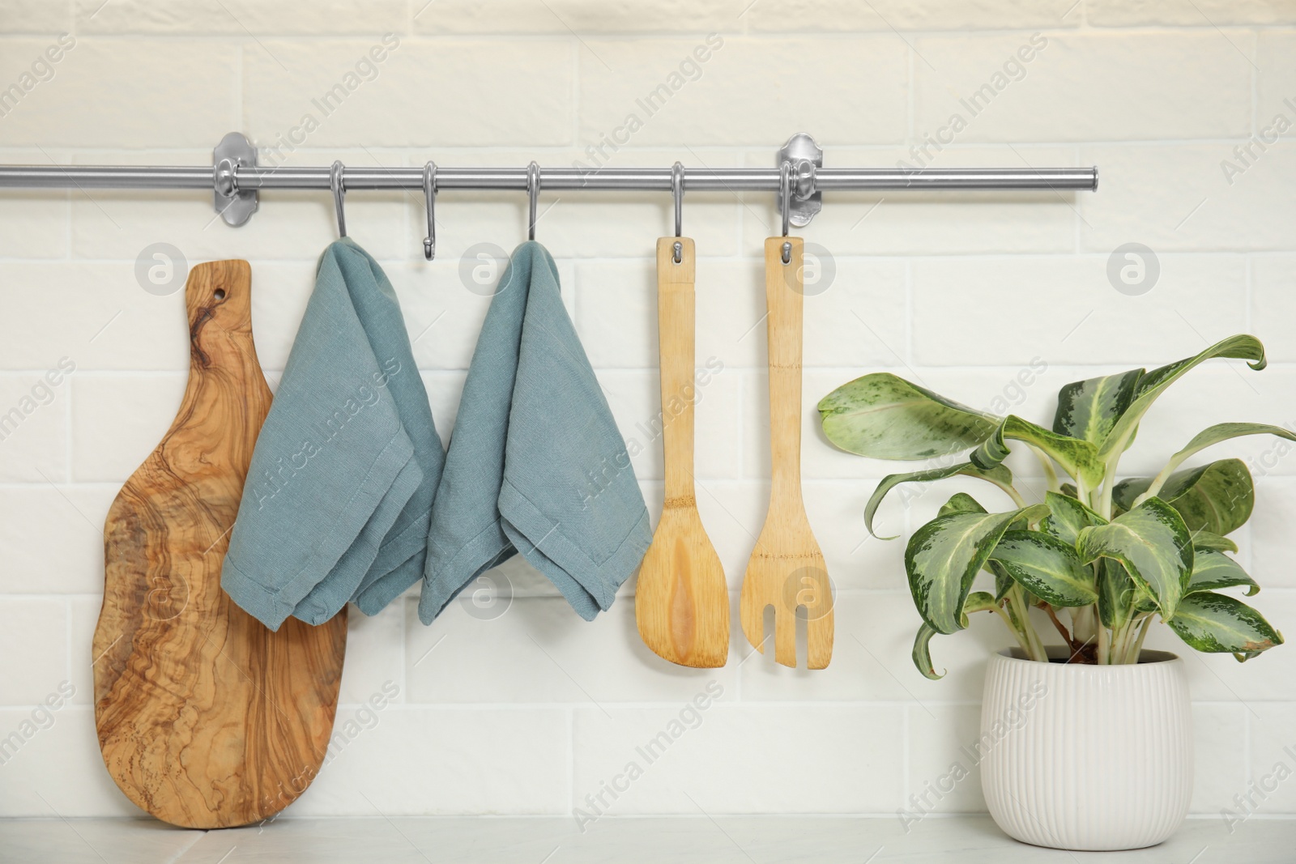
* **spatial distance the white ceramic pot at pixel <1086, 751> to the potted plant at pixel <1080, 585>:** 0.11 metres
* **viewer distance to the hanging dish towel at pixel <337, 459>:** 0.81 metres
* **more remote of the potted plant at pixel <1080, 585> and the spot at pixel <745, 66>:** the spot at pixel <745, 66>
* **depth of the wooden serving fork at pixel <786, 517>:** 0.88 metres
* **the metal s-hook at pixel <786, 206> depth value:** 0.88 metres
